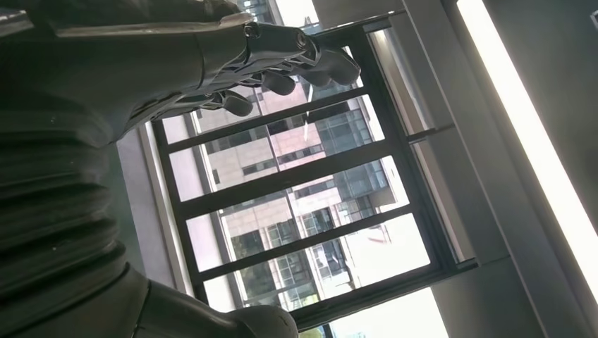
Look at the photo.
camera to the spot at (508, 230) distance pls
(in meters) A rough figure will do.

1.88

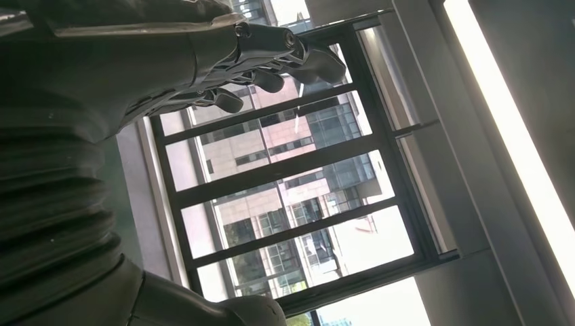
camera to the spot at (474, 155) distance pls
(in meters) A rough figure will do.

1.90

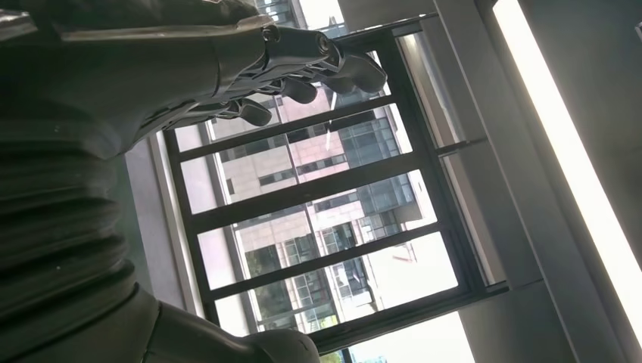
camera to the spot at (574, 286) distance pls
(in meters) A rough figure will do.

1.86

